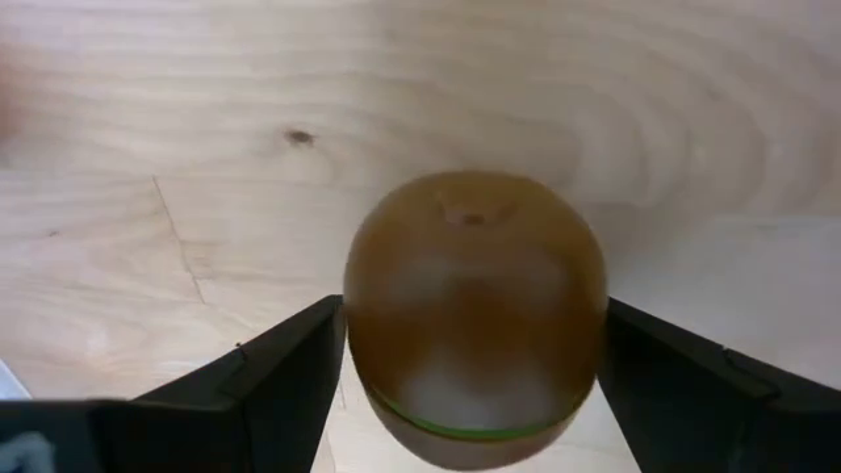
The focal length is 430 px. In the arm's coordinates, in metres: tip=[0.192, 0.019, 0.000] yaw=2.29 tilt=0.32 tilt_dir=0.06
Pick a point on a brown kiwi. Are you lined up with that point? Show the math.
Brown kiwi: pixel (475, 322)
Going straight down, the gripper lands at: (463, 310)
Error right in the picture ≈ 0.004 m
Error up in the picture ≈ 0.022 m, ignoring height (the point only appears below the landing spot because of the viewpoint)
Picture right, in the arm's axes = (cos(yaw), sin(yaw)) = (cos(2.29), sin(2.29)) = (-0.659, 0.752)
Picture up, in the arm's axes = (-sin(yaw), cos(yaw)) = (-0.752, -0.659)
Move = error right * picture right + error up * picture up = 0.004 * (-0.659, 0.752) + 0.022 * (-0.752, -0.659) = (-0.019, -0.011) m
Goal = tip + move = (0.192, 0.019) + (-0.019, -0.011) = (0.173, 0.008) m
Distance to move = sqrt((-0.019)^2 + (-0.011)^2) = 0.022 m
Lined up (within 0.02 m)? 0.022 >= 0.02, so no
